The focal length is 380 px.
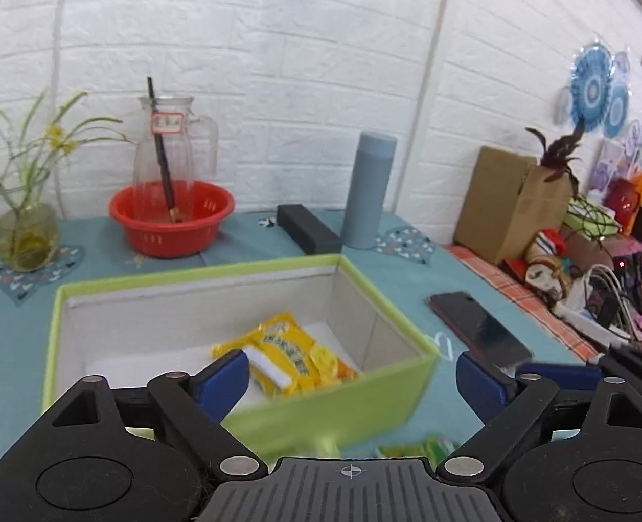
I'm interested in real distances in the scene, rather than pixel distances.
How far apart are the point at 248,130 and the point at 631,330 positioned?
0.90 m

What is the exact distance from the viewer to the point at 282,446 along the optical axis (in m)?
0.25

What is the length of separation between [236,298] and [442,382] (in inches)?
9.06

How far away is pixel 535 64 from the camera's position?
2.555 ft

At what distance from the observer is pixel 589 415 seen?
0.214 ft

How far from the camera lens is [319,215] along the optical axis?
72.7 cm

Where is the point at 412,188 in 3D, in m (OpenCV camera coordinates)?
(0.203, -0.164, 0.826)

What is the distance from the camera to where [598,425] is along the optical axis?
60mm

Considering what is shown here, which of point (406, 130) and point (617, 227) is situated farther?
point (617, 227)

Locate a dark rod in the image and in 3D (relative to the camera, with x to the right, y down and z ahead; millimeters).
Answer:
[164, 168], at (-230, -133, 512)

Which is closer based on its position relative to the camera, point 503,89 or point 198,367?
point 198,367

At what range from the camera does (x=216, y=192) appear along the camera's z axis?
58.4 cm

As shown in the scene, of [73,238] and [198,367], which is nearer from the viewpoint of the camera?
[198,367]

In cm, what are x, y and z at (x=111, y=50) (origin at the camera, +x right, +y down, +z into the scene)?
(-32.6, -31.7, 45.1)

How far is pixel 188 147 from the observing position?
50.7cm

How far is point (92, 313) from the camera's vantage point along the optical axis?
29.5 cm

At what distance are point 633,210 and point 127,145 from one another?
1.79 meters

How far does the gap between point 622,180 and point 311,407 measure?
1621 millimetres
